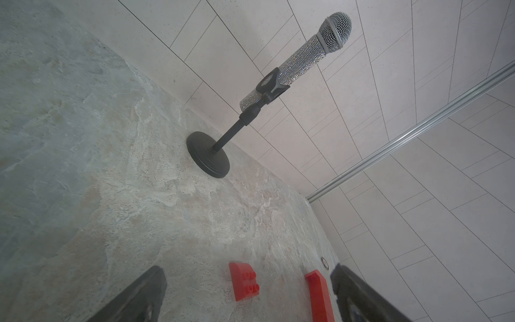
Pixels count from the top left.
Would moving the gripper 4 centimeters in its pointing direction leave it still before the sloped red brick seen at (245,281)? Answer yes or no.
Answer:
yes
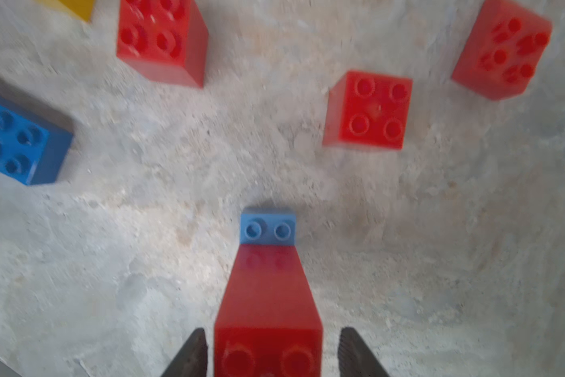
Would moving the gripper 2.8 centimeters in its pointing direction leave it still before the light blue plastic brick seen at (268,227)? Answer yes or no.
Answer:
yes
